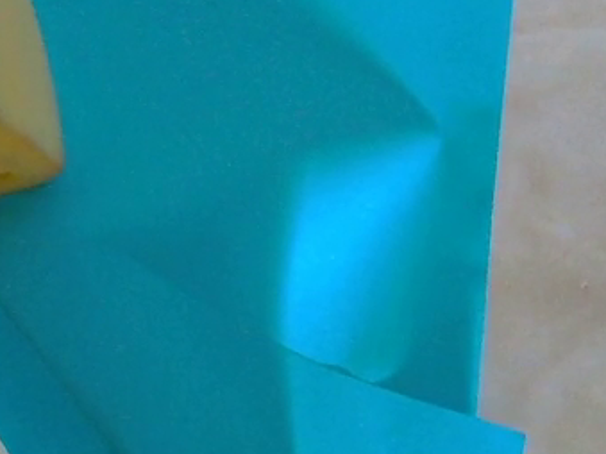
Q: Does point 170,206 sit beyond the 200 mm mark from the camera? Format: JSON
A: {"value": false}
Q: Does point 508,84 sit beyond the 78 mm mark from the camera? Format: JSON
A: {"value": true}
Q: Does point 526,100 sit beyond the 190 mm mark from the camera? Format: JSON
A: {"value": false}
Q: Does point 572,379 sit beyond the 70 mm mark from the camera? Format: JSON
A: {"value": true}
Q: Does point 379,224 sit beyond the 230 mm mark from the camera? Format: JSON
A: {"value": false}
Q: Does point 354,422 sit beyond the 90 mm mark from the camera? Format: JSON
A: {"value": true}
